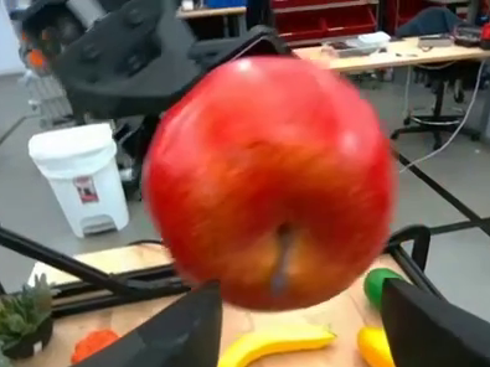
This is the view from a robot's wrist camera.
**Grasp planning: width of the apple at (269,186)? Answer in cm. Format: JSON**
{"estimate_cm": 7.3}

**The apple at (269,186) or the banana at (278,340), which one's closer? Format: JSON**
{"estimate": "apple"}

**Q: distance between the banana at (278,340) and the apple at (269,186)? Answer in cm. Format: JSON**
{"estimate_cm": 52.6}

